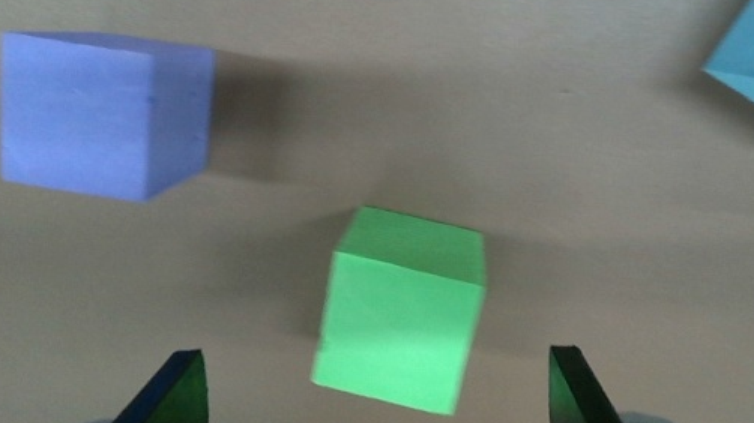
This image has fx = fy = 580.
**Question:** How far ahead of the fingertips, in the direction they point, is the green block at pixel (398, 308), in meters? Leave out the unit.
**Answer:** 0.053

